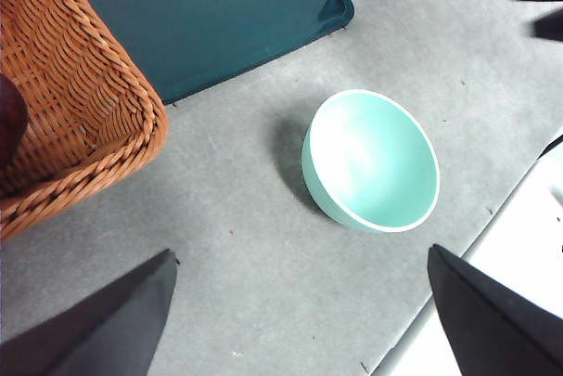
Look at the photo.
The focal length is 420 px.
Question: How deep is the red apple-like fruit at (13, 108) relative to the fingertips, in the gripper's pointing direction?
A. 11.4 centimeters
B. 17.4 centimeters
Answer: A. 11.4 centimeters

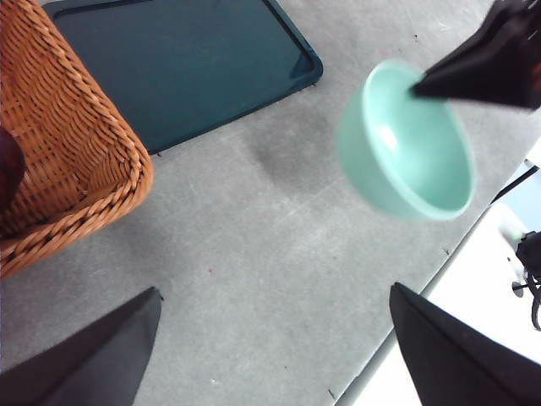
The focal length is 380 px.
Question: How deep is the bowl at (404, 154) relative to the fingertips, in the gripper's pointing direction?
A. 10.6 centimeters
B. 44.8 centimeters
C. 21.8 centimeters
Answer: C. 21.8 centimeters

